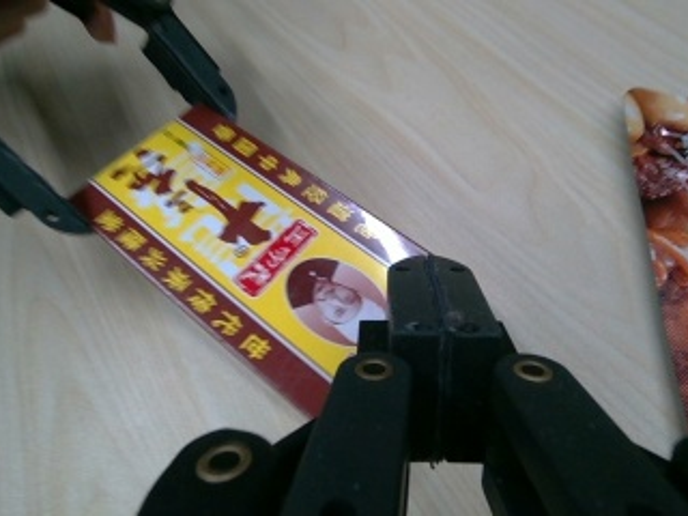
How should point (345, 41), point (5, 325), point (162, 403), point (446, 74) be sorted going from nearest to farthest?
point (162, 403) < point (5, 325) < point (446, 74) < point (345, 41)

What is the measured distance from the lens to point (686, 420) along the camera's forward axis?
0.126m

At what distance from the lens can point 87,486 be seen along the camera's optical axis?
14.3cm

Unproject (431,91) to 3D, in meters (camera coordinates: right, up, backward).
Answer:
(0.040, 0.076, -0.212)

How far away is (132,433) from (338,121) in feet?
0.476

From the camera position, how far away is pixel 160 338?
0.166m

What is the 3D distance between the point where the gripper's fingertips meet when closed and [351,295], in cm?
2.3

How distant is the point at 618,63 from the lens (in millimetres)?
204

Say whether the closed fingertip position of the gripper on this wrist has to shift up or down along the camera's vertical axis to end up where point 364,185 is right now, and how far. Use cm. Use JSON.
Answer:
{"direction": "up", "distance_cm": 3.5}

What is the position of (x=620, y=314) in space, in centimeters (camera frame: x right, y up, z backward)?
(8.9, -1.8, -14.4)

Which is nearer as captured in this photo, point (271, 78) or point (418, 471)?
point (418, 471)

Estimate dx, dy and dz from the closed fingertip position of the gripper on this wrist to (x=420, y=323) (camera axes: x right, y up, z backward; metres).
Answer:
(-0.005, -0.004, 0.037)

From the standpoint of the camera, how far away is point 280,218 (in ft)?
0.483

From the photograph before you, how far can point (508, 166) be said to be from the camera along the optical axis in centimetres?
18.2

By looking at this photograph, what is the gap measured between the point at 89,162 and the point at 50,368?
0.099 meters

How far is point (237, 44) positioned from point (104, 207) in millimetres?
143

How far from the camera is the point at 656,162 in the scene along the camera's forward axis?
0.164 m

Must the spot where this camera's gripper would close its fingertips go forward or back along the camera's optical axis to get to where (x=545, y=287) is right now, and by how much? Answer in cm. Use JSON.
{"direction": "forward", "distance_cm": 4.2}

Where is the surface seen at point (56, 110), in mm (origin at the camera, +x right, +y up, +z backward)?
(-144, 74, -244)

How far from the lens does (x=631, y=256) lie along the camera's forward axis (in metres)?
0.154

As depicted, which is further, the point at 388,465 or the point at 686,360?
the point at 686,360

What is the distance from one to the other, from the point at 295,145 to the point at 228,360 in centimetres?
9.8

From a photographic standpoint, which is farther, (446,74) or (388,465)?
(446,74)

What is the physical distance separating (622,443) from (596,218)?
13.5 centimetres

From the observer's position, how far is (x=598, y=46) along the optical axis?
21.2cm

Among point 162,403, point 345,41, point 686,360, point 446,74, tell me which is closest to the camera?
point 686,360
